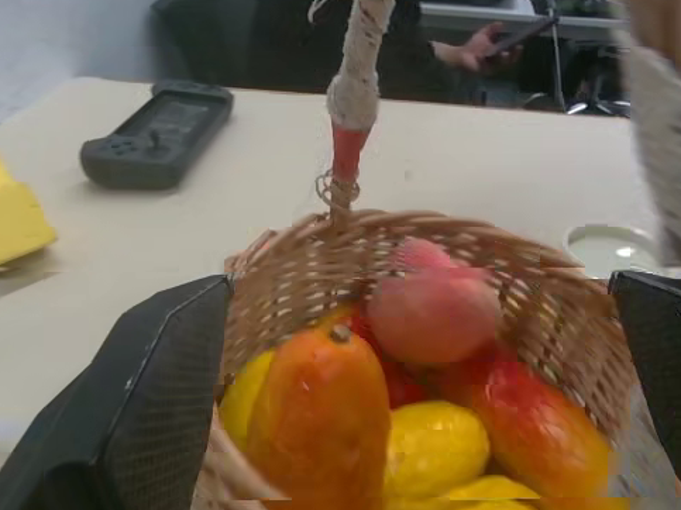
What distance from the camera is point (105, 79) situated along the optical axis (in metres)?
0.784

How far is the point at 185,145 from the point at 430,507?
1.362 ft

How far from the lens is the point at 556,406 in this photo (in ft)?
0.820

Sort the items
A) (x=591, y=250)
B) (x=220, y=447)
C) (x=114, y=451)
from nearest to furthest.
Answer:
(x=114, y=451), (x=220, y=447), (x=591, y=250)

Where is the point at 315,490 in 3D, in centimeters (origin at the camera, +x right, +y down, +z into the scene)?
(-0.8, 7.7, 18.2)

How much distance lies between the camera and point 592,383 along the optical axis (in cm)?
25.6

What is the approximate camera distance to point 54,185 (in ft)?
1.697

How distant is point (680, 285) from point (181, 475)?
0.078m

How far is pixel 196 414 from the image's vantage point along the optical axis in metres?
0.080

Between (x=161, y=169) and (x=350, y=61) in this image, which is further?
(x=161, y=169)

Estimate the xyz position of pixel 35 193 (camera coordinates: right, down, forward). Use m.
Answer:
(-0.272, -0.055, 0.503)

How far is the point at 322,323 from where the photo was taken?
29.8cm

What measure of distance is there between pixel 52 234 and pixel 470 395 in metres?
0.332

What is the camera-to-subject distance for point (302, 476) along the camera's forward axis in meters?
0.181

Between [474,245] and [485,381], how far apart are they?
0.223 ft

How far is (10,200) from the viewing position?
44.0 centimetres

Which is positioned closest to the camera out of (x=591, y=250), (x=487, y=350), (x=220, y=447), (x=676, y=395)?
(x=676, y=395)

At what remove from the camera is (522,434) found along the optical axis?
240mm

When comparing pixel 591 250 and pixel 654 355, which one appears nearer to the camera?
pixel 654 355

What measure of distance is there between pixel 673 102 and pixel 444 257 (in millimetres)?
187

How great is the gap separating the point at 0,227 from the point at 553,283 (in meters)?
0.393

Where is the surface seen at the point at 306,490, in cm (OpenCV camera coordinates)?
(-1.1, 7.7, 18.2)
